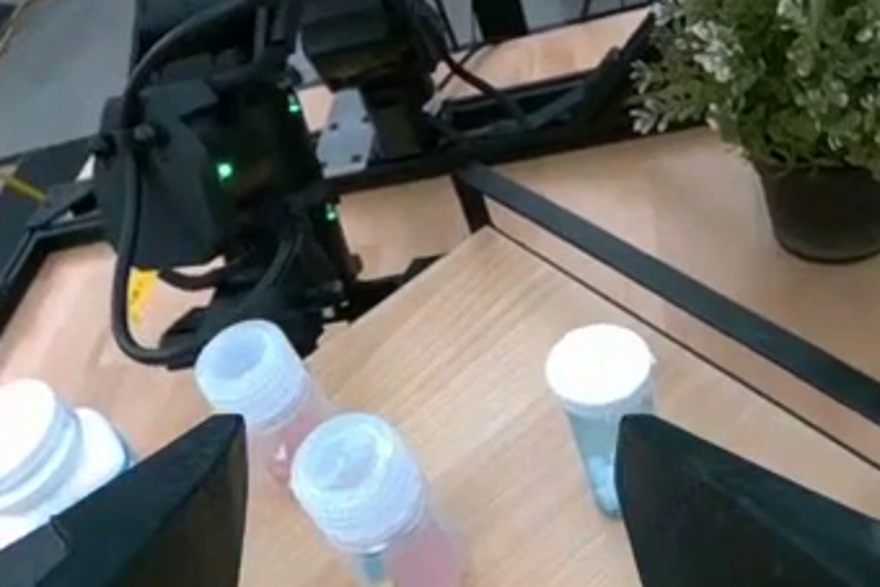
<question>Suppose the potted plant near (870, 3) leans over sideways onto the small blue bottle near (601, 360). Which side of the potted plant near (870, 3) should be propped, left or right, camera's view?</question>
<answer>left</answer>
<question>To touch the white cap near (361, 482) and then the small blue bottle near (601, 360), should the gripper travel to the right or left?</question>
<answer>right</answer>
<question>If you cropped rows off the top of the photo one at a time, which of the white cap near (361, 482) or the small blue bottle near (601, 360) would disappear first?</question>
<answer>the small blue bottle</answer>
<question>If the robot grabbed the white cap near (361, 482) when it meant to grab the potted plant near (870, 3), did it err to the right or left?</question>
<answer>left</answer>
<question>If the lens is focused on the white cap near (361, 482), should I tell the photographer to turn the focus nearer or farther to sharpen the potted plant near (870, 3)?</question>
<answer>farther</answer>
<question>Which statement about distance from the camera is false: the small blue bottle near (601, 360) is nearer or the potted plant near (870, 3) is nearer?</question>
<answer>the potted plant is nearer</answer>
